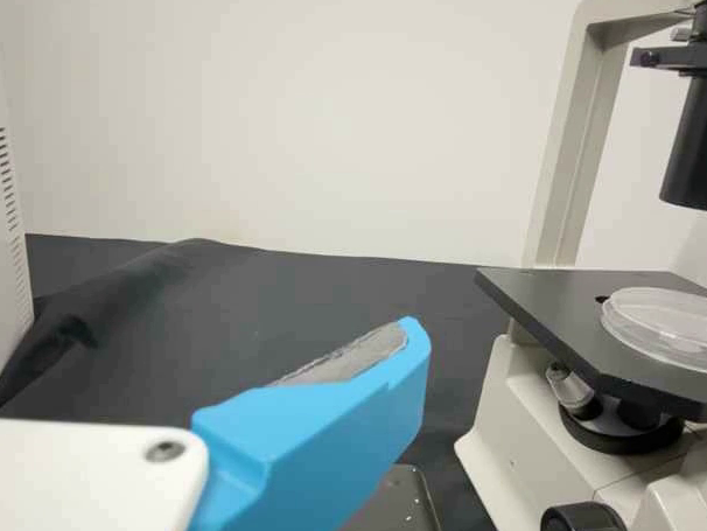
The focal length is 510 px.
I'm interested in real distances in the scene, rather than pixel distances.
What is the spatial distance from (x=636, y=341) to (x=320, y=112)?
75.9 centimetres

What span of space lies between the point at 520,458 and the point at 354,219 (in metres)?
0.673

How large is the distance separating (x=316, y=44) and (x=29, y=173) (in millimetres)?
618

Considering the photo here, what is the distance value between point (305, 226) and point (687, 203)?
0.777 m

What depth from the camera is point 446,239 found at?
1.011 metres

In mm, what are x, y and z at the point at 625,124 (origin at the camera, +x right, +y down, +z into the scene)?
(486, -252, 919)

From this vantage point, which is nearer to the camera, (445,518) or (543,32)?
(445,518)

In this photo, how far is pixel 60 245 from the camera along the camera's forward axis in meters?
1.001

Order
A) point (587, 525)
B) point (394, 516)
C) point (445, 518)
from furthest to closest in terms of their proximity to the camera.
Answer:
1. point (445, 518)
2. point (587, 525)
3. point (394, 516)

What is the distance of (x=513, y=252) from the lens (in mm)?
1012

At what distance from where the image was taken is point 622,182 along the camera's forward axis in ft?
3.124

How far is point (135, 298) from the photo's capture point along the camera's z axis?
71.4 centimetres

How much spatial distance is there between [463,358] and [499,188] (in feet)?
1.470

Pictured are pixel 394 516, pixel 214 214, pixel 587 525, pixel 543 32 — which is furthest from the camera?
pixel 214 214

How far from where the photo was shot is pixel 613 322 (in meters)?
0.316

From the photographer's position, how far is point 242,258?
965 mm

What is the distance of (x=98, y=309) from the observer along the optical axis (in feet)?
2.100

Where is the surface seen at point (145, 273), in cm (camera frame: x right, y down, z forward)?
(-31.1, 1.2, 76.3)

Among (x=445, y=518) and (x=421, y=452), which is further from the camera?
(x=421, y=452)

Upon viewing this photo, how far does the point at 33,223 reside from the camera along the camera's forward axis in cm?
104.4

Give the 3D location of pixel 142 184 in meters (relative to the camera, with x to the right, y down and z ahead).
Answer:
(-0.415, -0.159, 1.007)

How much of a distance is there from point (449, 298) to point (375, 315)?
153 millimetres

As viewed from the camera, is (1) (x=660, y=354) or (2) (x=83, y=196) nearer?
(1) (x=660, y=354)
